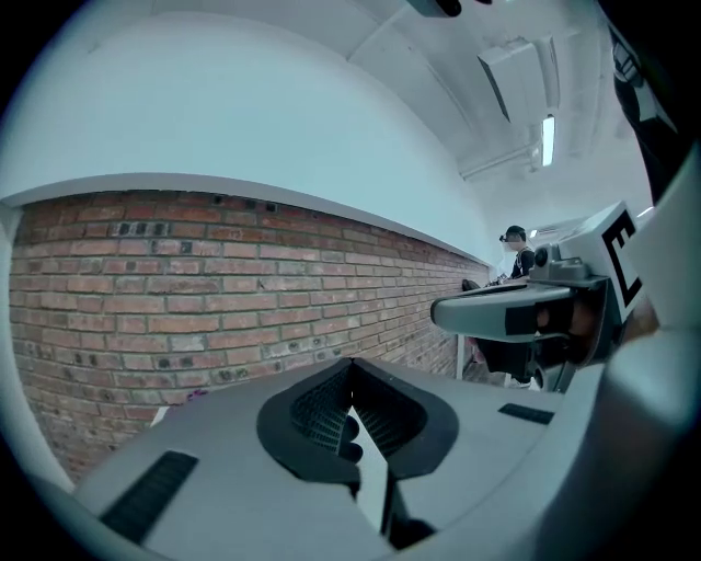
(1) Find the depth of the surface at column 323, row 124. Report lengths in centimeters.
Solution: around 56.6 cm
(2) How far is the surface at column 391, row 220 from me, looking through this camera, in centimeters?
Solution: around 75.5 cm
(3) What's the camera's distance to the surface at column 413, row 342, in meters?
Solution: around 1.007 m
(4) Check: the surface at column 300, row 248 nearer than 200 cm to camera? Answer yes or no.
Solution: yes
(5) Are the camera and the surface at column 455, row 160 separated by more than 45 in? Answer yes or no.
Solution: yes
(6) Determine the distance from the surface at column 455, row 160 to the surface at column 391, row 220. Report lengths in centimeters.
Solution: around 263.3 cm
